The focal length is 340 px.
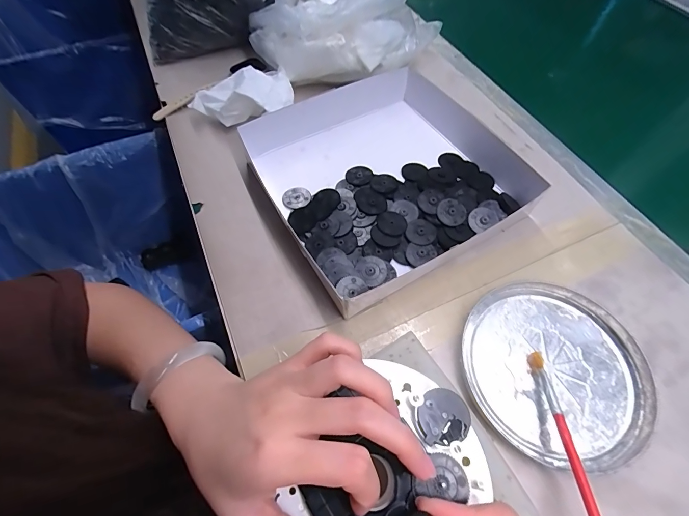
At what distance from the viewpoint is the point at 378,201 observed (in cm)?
31.4

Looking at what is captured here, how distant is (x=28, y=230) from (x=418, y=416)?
78.7cm

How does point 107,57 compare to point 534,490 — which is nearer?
point 534,490

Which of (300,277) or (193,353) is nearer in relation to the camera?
(193,353)

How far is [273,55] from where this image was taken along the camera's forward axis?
0.39 metres

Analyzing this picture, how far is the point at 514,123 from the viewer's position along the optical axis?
0.38 metres

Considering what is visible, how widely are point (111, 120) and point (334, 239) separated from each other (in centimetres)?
94.5

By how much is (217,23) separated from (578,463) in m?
0.56

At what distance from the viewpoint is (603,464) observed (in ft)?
0.71

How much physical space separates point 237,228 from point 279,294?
0.260 feet

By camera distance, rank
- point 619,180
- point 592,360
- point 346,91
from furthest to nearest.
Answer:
1. point 619,180
2. point 346,91
3. point 592,360

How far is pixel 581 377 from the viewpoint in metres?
0.24

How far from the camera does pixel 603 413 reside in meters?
0.23

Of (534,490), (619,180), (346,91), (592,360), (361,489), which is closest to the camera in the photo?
(361,489)

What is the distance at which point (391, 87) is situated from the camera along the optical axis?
37.7 cm

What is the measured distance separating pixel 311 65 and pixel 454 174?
0.20 m

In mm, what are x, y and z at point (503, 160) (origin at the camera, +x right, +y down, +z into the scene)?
(153, -94, 322)

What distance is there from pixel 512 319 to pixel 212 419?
0.22 meters

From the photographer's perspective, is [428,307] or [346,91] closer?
[428,307]

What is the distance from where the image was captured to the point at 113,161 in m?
0.61

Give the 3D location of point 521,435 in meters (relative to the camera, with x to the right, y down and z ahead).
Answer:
(0.119, 0.120, 0.226)

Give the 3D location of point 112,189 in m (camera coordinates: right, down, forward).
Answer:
(-0.451, -0.133, 0.653)

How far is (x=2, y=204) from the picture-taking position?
594 mm
